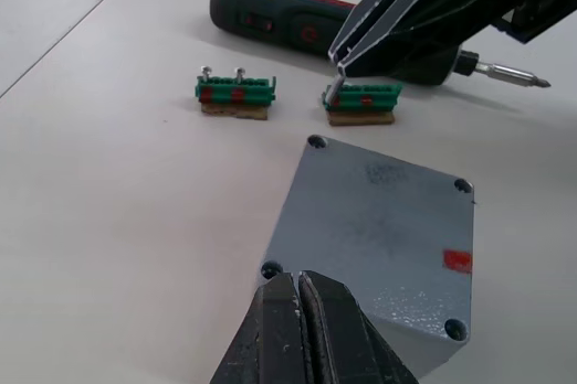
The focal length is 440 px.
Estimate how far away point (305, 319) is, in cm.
7.8
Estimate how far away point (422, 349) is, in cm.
14.0
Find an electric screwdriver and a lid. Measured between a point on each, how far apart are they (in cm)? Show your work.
Electric screwdriver: at (276, 21), depth ≈ 27.5 cm
Lid: at (376, 224), depth ≈ 15.5 cm
Gap across the image ≈ 14.1 cm
Depth gap = 27.5 - 15.5 = 12.0 cm
Straight-line distance = sqrt(gap across the image^2 + depth gap^2) = sqrt(14.1^2 + 12.0^2) = 18.5 cm
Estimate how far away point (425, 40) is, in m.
0.147
